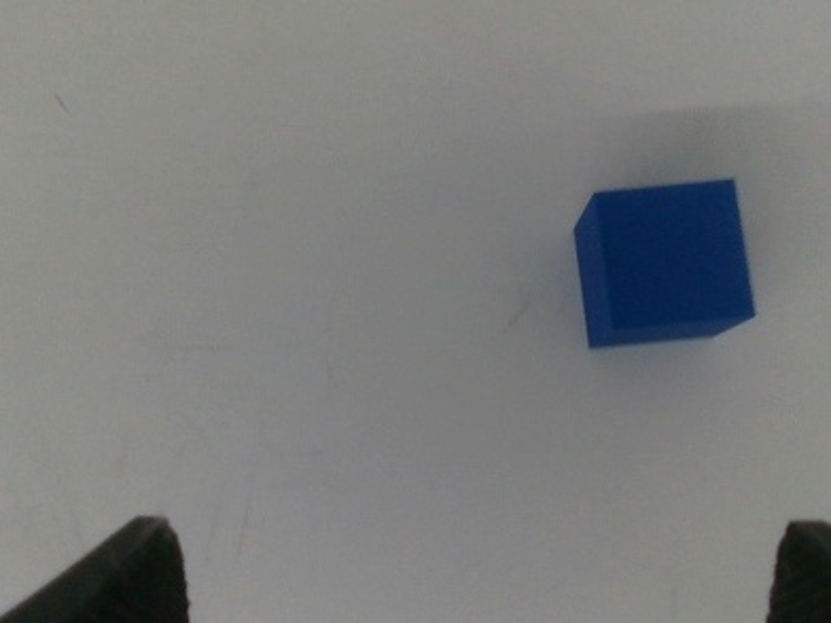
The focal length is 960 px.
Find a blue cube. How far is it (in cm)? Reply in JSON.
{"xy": [664, 261], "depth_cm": 32.4}
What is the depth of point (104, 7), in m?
0.395
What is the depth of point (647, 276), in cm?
32.4
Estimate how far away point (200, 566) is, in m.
0.363
